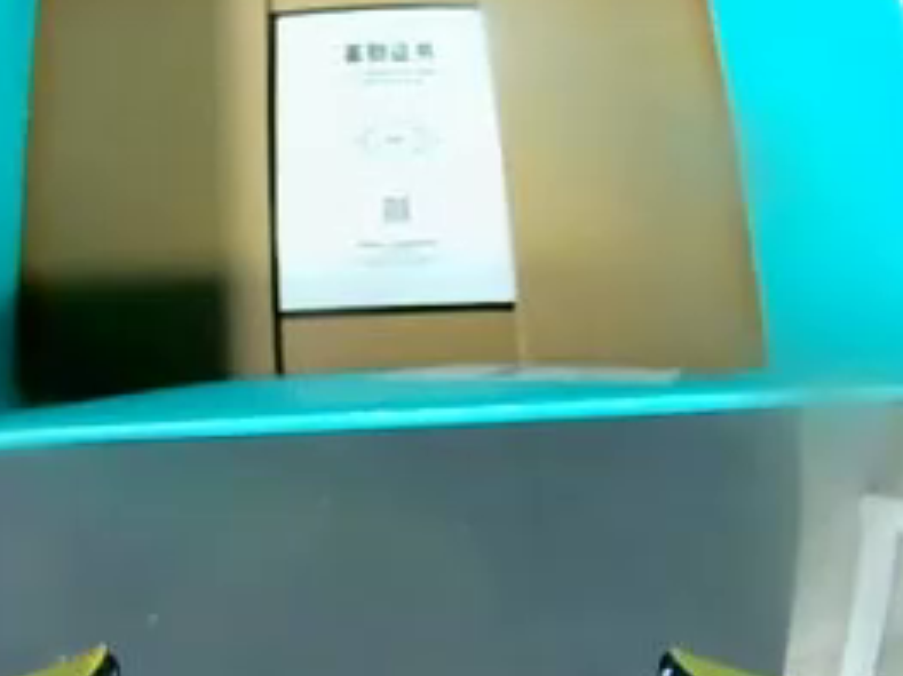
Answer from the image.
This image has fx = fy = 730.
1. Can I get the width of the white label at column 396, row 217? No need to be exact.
About 11 cm.
